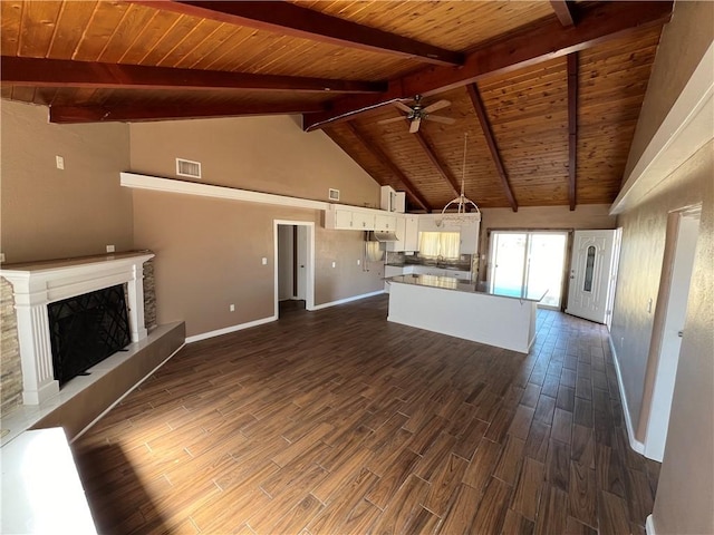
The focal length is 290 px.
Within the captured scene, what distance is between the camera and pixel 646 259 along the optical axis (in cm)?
310

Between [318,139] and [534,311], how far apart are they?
547cm

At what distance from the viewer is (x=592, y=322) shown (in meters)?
6.37

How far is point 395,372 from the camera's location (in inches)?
150

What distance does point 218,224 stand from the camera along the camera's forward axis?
4.86 meters

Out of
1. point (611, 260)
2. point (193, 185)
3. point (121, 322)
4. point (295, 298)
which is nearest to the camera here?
point (121, 322)

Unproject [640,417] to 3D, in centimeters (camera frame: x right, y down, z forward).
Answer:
(244, 129, 250)

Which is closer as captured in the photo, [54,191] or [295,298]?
[54,191]

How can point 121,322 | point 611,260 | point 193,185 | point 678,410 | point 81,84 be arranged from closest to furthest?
point 678,410 → point 81,84 → point 121,322 → point 193,185 → point 611,260

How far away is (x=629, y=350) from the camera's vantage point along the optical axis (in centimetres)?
336

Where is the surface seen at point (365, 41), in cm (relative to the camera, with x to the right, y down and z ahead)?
(7, -202, 260)

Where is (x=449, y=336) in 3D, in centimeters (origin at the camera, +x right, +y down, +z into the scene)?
(166, 124, 525)

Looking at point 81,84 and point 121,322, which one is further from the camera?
point 121,322

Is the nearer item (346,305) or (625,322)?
(625,322)

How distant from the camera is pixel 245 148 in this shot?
5.12 metres

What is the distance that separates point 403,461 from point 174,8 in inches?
136

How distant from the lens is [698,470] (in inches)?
51.1

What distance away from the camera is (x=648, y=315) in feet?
8.91

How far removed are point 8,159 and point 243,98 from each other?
2.54m

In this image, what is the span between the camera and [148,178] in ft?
12.9

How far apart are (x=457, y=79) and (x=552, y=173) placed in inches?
139

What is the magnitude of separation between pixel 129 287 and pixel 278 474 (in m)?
2.99

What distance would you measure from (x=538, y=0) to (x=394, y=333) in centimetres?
464
